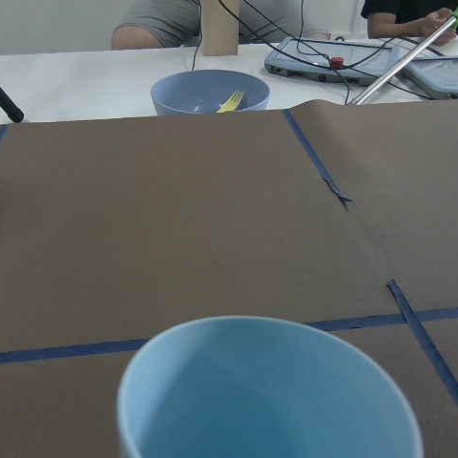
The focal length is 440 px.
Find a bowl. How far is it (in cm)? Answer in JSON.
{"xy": [198, 91], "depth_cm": 79.8}
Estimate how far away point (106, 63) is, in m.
1.122
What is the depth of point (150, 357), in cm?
17.7
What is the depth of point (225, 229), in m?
0.433
